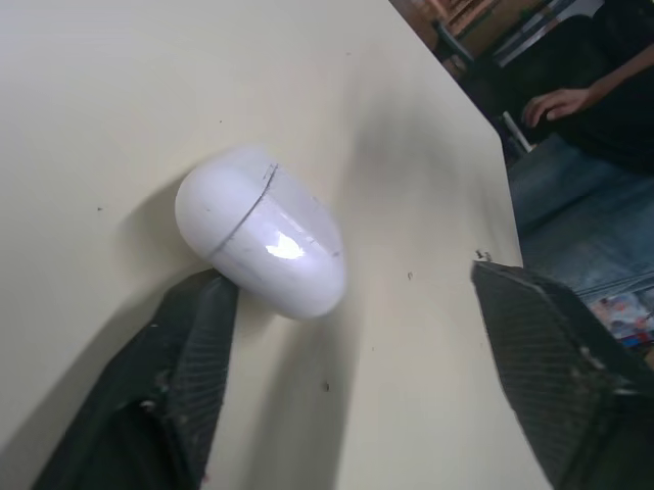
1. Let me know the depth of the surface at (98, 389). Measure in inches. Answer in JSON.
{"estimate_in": 2.4}
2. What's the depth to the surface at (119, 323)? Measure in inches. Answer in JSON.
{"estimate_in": 3.3}
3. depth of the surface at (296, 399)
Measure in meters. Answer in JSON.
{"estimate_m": 0.106}
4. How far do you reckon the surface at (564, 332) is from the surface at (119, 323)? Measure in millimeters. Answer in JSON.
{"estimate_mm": 84}
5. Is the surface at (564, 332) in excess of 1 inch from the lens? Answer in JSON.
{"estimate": true}
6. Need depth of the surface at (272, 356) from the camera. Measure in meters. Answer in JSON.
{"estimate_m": 0.105}
